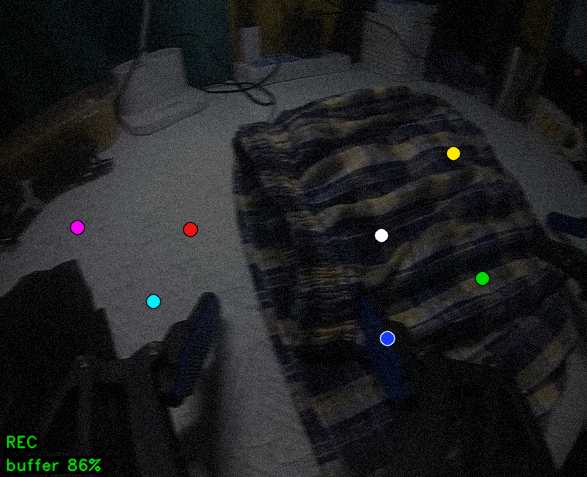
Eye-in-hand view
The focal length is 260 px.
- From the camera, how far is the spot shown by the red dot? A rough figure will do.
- About 16 cm.
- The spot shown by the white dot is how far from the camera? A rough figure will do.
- 12 cm from the camera.
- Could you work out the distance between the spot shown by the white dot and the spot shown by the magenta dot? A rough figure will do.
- Close to 21 cm.
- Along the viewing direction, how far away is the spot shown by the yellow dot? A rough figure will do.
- It's 16 cm away.
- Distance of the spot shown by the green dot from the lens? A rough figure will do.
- About 12 cm from the camera.
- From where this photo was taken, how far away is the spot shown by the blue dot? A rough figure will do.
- I'd estimate 8 cm.
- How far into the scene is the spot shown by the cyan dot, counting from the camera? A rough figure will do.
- It's about 12 cm away.
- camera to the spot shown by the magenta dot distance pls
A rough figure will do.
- Roughly 15 cm.
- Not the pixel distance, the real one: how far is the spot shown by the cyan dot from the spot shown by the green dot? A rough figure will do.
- Straight line: 19 cm.
